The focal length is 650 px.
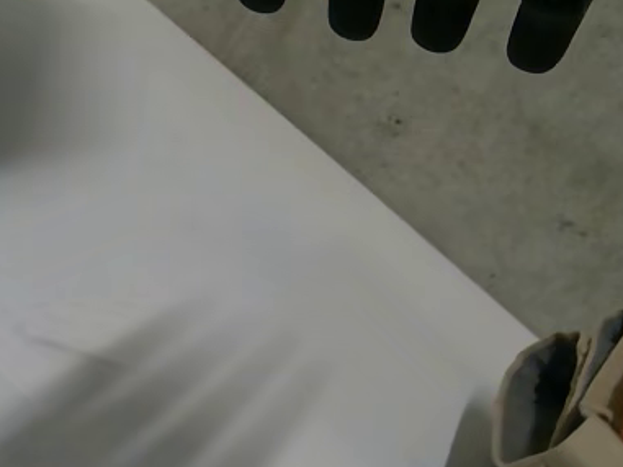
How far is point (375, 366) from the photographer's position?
0.436m

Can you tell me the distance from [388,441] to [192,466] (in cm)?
14.6

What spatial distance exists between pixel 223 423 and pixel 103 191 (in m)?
0.170

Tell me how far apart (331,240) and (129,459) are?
12.85 inches

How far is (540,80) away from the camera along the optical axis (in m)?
0.665

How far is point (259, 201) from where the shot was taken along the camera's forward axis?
523 mm

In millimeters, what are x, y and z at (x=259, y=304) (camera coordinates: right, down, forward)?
(-33, 45, 404)

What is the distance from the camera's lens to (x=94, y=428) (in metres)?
0.254

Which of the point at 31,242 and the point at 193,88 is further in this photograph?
the point at 193,88

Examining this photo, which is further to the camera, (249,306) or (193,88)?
(193,88)

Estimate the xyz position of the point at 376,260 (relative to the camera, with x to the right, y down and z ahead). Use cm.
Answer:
(5.7, 2.5, 58.9)

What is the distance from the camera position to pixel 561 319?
0.707 m

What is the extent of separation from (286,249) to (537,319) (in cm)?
35.3

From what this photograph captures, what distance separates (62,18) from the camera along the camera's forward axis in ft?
1.840

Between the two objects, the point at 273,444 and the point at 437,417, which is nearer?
the point at 273,444

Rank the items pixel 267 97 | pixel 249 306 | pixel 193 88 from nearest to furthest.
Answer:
pixel 249 306 < pixel 193 88 < pixel 267 97

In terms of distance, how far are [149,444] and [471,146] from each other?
0.526m

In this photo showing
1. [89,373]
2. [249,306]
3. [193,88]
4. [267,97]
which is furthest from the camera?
[267,97]

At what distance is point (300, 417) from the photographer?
13.57 inches

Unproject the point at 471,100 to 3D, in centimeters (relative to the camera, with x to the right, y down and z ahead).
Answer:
(16.2, -13.6, 69.1)

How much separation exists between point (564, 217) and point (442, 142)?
0.145 metres

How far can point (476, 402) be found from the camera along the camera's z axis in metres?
0.492

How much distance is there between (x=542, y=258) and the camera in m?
0.701
